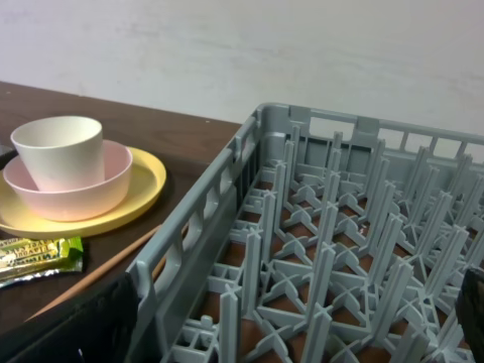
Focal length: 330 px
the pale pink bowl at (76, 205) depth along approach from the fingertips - 21.1cm
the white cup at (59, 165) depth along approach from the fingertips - 20.9cm
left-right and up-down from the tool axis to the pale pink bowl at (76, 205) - 21.6cm to the left; 8.6cm down
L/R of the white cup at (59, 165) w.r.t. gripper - left
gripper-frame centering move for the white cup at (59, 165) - 21.9cm to the left; 4.3cm down
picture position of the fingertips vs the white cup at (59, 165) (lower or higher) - lower
